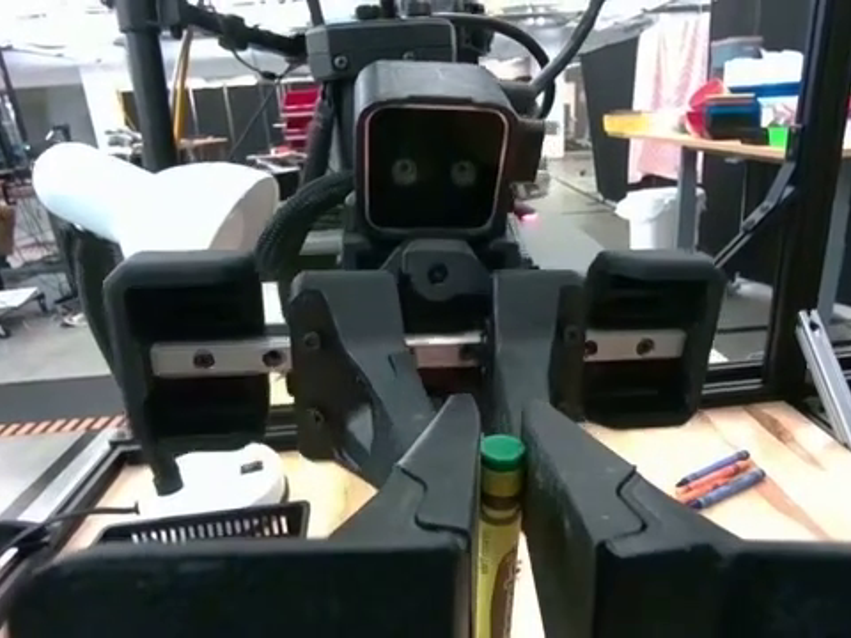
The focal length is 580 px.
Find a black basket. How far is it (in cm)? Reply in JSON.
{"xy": [268, 521], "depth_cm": 44.0}
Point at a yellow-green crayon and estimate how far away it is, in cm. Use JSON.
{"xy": [504, 451], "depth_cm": 9.7}
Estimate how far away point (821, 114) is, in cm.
53.3
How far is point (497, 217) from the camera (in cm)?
19.3
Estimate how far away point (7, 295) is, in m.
3.76
